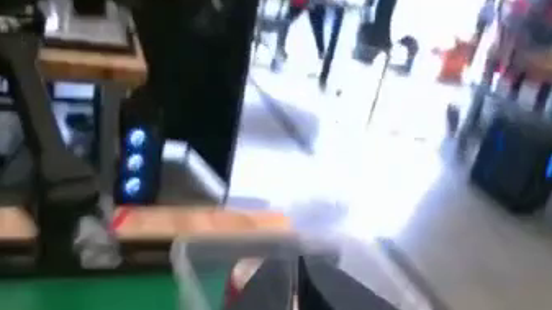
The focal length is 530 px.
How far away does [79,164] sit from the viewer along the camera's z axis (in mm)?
689

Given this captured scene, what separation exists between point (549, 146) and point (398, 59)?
145.3 cm

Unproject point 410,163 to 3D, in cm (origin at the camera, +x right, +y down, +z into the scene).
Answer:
(99.0, 6.6, 400.0)

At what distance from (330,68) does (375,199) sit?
1.557 meters

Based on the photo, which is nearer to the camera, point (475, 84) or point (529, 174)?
point (529, 174)

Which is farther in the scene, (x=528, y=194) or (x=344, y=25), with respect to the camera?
(x=344, y=25)

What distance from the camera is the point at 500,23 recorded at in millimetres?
4107

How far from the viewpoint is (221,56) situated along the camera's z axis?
2092 millimetres

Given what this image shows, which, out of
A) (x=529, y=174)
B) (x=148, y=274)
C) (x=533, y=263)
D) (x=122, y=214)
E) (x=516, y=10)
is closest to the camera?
(x=148, y=274)

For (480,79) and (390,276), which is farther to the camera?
(480,79)

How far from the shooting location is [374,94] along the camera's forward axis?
4530 mm

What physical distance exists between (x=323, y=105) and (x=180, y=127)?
247.8 centimetres

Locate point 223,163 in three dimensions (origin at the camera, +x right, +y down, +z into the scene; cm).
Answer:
(-22.4, 3.7, 226.7)

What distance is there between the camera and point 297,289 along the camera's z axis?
9.5 cm

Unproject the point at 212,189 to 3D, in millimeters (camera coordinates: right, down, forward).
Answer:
(-263, 142, 2172)

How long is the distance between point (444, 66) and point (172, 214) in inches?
149.58

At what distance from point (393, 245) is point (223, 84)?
1310 mm

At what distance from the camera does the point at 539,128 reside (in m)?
3.438

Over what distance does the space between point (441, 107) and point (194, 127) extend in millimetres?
2791

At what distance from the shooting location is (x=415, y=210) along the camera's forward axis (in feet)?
10.729

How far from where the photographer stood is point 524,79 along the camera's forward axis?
13.092 feet

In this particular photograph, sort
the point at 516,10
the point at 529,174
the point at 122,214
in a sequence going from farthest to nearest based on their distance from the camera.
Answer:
the point at 516,10, the point at 529,174, the point at 122,214

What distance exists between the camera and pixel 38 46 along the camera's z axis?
0.746 m
